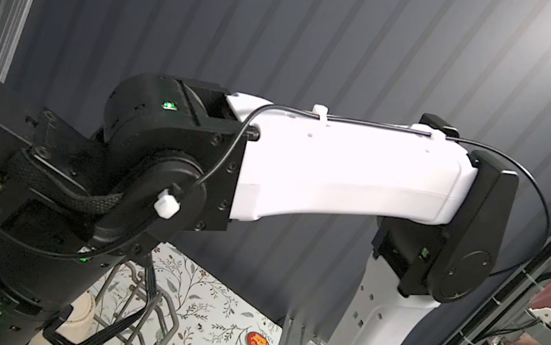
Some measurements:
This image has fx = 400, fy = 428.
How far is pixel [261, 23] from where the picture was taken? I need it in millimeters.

Roughly 689 mm.

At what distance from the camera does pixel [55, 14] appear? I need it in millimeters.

Roughly 759 mm.

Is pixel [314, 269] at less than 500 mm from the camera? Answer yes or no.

No.

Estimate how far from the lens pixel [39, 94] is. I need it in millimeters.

Roughly 801 mm.

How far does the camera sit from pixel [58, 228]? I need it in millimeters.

Roughly 200 mm.

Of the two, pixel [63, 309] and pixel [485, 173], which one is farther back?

Pixel [485, 173].

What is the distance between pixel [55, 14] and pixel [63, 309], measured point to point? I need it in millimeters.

Roughly 680 mm.

